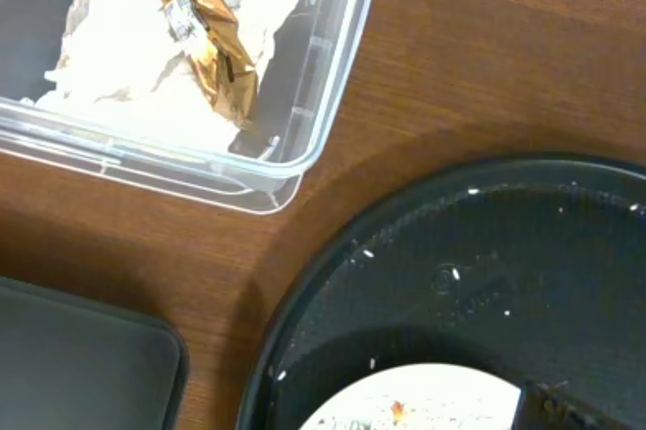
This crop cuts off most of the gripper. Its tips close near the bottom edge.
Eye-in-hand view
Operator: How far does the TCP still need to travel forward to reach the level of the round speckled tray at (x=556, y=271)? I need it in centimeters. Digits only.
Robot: 20.4
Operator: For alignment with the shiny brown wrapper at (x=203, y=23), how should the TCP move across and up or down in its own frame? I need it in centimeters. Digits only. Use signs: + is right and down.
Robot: (-3.0, -4.1)
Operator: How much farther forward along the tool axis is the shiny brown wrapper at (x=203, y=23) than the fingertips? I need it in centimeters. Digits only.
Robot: 24.2
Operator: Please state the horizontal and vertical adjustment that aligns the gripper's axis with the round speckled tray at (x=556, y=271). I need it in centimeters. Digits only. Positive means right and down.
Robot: (17.9, 9.4)
